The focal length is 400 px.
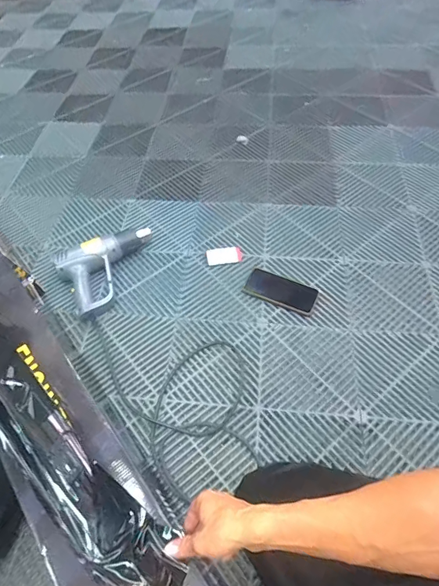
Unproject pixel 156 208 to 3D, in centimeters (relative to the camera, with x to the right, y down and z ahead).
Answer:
(-18.4, -24.5, 115.5)

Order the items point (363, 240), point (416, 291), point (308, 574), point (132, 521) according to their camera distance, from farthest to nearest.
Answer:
point (363, 240) > point (416, 291) > point (132, 521) > point (308, 574)

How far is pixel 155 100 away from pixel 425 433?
4.870 ft

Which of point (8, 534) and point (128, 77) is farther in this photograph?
point (128, 77)

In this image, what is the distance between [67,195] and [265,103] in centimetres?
83.9

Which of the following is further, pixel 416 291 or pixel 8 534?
pixel 416 291

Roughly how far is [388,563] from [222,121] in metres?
1.404

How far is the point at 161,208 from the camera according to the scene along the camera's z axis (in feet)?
3.806

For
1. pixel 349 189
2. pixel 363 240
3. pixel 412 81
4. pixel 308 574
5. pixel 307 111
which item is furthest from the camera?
pixel 412 81

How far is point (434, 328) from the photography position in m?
0.904

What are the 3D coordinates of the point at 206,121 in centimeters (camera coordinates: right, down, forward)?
(-4.8, -62.8, 145.2)

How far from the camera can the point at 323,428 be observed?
777 mm

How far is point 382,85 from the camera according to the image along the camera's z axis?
163.2 cm

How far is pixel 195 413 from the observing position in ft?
2.599

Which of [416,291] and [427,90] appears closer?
[416,291]

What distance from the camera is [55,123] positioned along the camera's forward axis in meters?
1.493

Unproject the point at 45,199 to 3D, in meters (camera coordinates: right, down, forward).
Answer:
(-0.541, -0.289, 1.226)

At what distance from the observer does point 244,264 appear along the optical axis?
1022 mm

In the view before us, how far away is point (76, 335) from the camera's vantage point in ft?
2.985

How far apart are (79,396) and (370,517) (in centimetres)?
49.0

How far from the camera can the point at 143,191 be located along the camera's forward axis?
1.208m

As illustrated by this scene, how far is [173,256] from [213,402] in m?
0.418

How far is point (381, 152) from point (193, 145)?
62.9 centimetres
